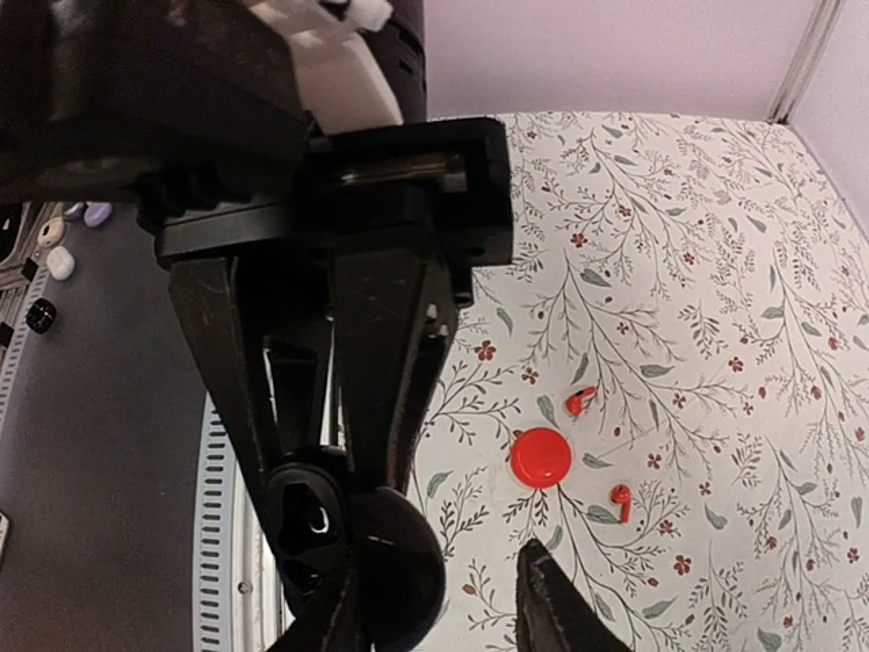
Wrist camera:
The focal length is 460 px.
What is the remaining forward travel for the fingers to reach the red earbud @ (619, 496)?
18.0 cm

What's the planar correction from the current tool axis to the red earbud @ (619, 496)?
Right by 14.6 cm, down by 18.0 cm

